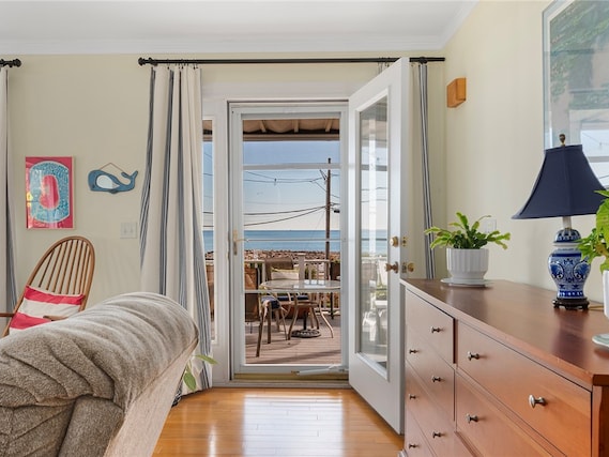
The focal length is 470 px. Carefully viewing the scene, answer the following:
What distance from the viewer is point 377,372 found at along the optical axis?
290 cm

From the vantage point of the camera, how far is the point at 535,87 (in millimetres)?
2035

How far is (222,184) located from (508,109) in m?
1.97

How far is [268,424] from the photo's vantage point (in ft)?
9.16

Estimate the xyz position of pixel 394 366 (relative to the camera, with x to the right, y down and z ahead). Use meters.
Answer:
(0.51, 0.79, 2.70)

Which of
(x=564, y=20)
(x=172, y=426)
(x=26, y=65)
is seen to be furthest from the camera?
(x=26, y=65)

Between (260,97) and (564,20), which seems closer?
(564,20)

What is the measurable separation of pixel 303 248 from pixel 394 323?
1180 mm

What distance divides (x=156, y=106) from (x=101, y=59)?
586 mm

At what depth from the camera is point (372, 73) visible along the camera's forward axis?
11.0ft

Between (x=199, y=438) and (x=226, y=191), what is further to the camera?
(x=226, y=191)

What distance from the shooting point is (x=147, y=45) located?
331 cm

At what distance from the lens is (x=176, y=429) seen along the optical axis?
2.71m

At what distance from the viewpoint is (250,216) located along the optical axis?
3640mm

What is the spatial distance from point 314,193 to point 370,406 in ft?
5.24

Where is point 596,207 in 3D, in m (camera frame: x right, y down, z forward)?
(0.83, -0.06, 1.36)

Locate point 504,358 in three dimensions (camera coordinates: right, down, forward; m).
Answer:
(0.48, 0.31, 1.13)

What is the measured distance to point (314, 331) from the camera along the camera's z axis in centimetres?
429

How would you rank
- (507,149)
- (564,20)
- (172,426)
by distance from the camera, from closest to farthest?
(564,20) → (507,149) → (172,426)

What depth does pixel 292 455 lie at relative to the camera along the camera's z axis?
2423 mm

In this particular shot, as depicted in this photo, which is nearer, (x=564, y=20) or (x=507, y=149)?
(x=564, y=20)

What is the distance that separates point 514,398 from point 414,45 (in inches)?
109

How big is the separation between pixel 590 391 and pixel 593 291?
94 centimetres
